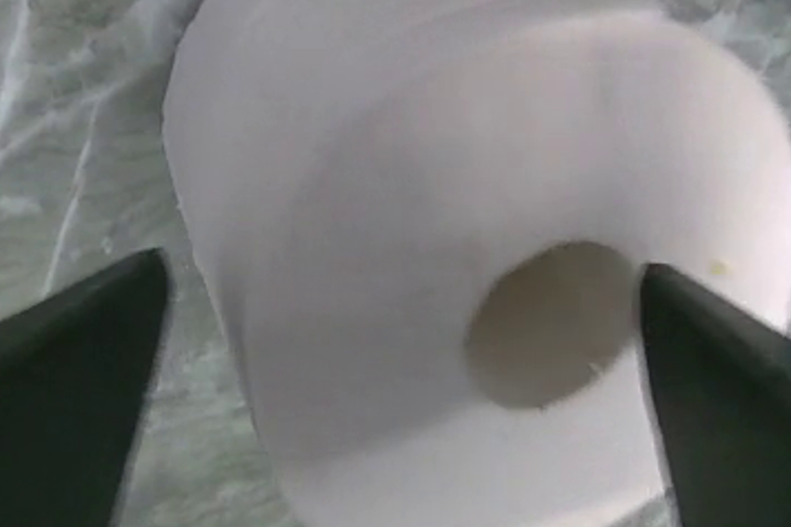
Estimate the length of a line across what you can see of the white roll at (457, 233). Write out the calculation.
Real span ≈ 10.1 cm
Opposite edges: (219, 318), (783, 119)
Span in the image = √((783 - 219)² + (318 - 119)²) = 598 px
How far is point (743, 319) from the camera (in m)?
0.112
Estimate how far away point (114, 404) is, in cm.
12.7
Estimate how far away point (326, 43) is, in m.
0.142
